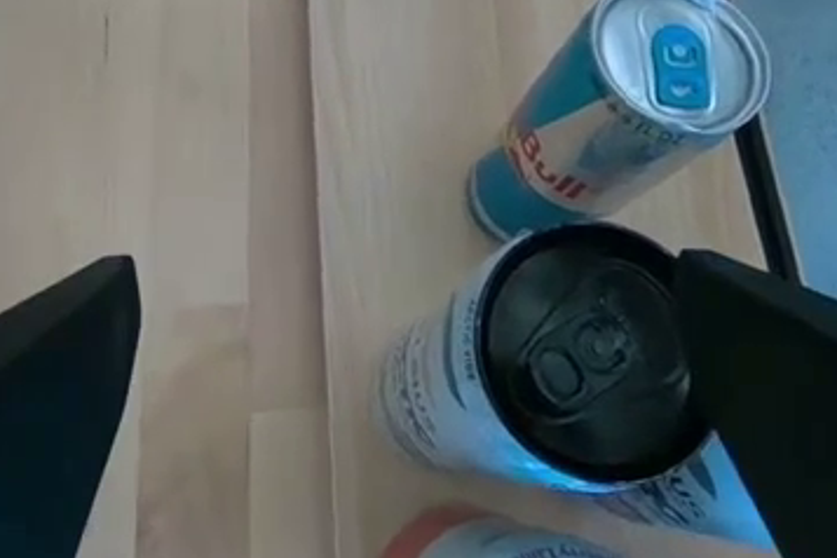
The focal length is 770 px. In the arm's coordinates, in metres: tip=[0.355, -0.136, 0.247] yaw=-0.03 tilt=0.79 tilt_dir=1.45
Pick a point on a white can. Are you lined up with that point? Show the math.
White can: at (573, 366)
Spot straight below the gripper: (297, 449)
Error right in the picture ≈ 0.046 m
Error up in the picture ≈ 0.000 m
Picture right, in the arm's axes = (cos(yaw), sin(yaw)) = (cos(-0.03), sin(-0.03)) = (1.000, -0.030)
Picture up, in the arm's axes = (-sin(yaw), cos(yaw)) = (0.030, 1.000)
Move = error right × picture right + error up × picture up = 0.046 × (1.000, -0.030) + 0.000 × (0.030, 1.000) = (0.046, -0.001) m
Target = tip + move = (0.355, -0.136) + (0.046, -0.001) = (0.401, -0.137) m
Distance to move = √(0.046² + (-0.001)²) = 0.046 m
Lined up (within 0.02 m)? 0.046 ≥ 0.02, so no
